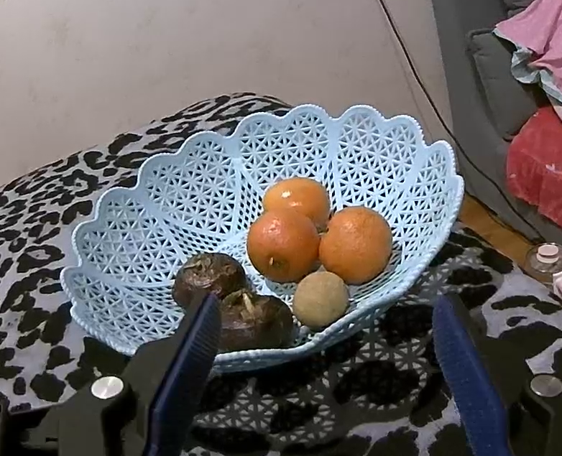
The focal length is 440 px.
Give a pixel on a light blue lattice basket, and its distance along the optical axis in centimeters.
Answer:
(185, 194), 30.8 centimeters

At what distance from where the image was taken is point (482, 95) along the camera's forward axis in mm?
1191

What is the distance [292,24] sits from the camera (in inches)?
45.83

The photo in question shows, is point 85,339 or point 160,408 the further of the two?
point 85,339

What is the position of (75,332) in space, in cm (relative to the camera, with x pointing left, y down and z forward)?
(13.3, 6.9, 25.8)

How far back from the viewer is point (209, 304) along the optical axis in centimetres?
11.1

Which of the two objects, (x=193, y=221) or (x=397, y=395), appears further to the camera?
(x=193, y=221)

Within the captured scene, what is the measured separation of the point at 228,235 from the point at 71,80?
3.473 feet

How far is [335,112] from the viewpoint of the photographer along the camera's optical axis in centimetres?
130.4

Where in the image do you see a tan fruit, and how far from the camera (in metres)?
(321, 299), 0.206 metres

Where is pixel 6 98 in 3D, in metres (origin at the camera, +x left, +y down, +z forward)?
(0.815, -0.353, 1.073)

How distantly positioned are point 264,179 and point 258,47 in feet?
3.22

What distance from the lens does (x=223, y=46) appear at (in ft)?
3.79

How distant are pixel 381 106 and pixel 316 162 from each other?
1111mm

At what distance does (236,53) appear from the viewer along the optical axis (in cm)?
117.0

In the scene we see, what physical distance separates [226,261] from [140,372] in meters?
0.16

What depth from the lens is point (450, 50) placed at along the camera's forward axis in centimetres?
122.8

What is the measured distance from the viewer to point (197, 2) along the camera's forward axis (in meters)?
1.08
